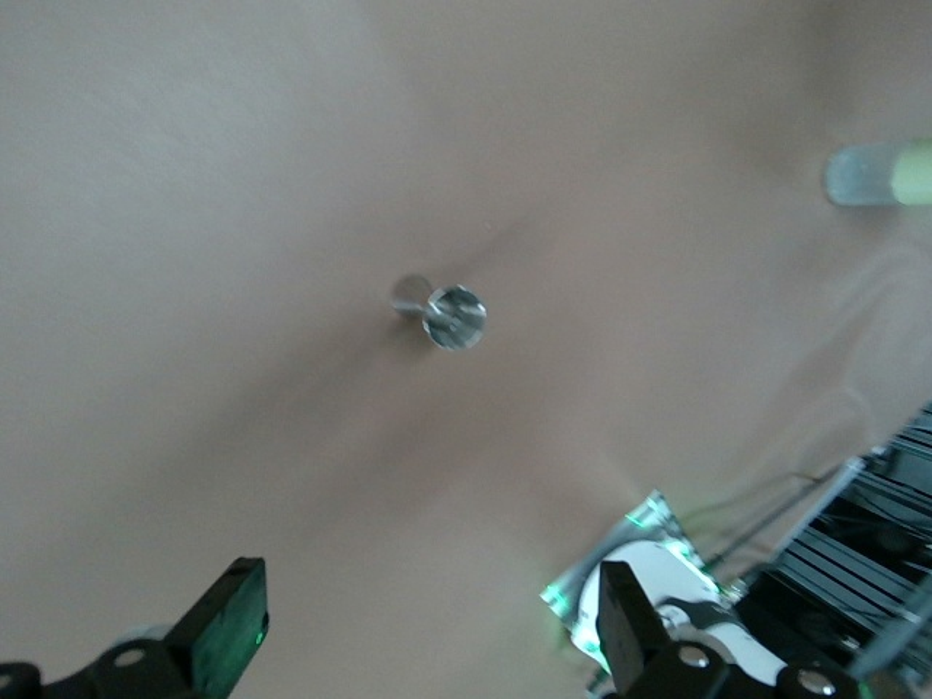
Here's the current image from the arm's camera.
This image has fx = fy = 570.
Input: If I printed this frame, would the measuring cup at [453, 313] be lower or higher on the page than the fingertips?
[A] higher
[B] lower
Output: [A]
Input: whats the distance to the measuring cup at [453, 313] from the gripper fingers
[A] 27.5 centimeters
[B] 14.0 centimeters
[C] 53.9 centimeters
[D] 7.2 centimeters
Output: [A]
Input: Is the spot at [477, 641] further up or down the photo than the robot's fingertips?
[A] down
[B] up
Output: [A]
